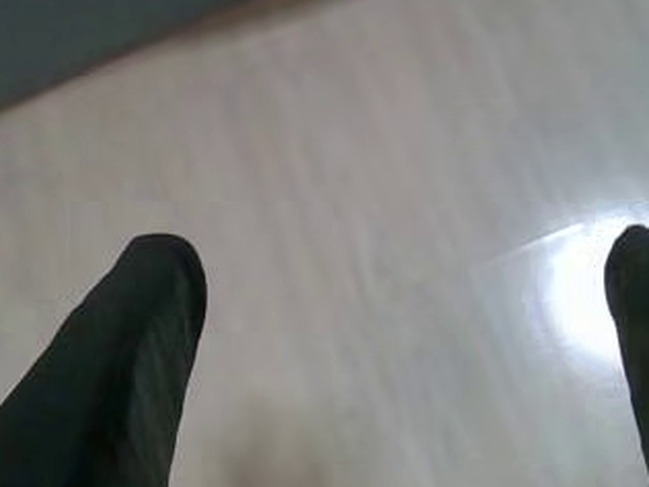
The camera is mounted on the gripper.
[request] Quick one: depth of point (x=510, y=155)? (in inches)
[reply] Approx. 27.0 in.
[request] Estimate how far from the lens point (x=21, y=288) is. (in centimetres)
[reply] Approx. 75.7 cm.
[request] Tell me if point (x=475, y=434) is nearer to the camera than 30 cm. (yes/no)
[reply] No.
